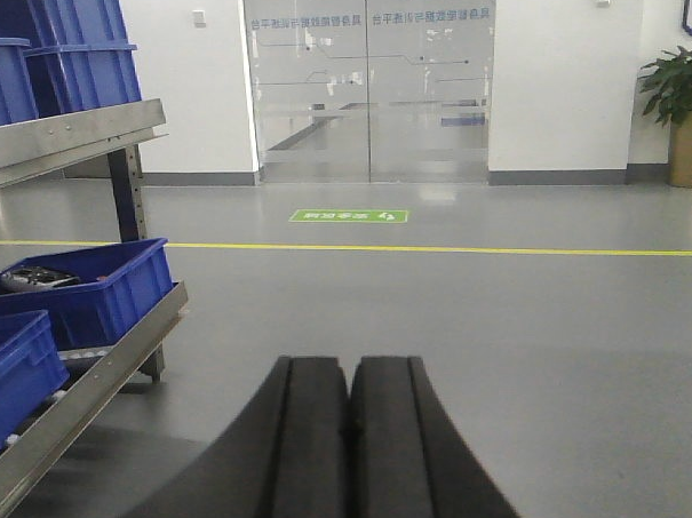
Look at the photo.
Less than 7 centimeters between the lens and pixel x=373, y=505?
No
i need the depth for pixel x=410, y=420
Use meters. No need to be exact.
0.10 meters
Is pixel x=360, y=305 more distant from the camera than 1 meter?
Yes
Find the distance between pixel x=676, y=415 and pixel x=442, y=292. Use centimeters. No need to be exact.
100 centimeters
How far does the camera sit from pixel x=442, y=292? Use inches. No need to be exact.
95 inches
